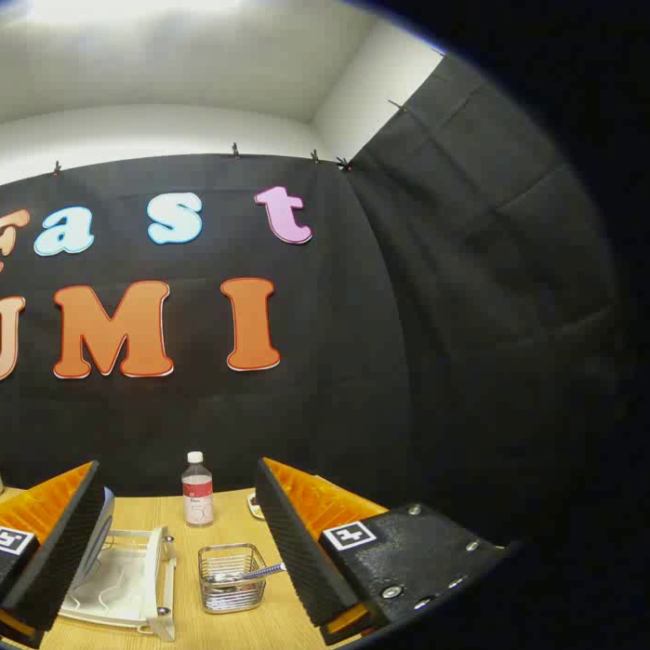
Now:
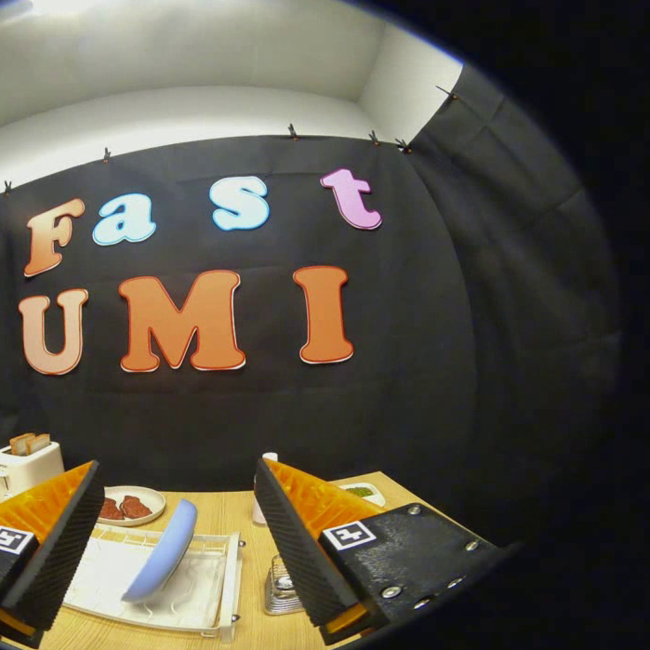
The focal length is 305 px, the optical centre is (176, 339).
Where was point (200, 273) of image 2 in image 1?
[132, 284]
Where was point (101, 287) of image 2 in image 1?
[38, 296]
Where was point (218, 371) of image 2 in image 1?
[147, 378]
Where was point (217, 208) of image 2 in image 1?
[152, 223]
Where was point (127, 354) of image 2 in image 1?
[60, 361]
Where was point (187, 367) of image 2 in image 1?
[117, 374]
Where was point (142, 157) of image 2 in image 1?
[90, 172]
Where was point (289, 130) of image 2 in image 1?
[232, 149]
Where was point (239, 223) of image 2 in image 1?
[172, 237]
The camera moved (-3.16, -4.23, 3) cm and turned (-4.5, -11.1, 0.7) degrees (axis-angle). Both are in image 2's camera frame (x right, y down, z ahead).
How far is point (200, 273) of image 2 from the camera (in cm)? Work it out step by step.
In image 1: (132, 284)
Lens distortion: too large to triangulate
Depth ≈ 82.6 cm
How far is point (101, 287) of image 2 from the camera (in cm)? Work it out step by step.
In image 1: (38, 296)
Lens distortion: too large to triangulate
Depth ≈ 88.3 cm
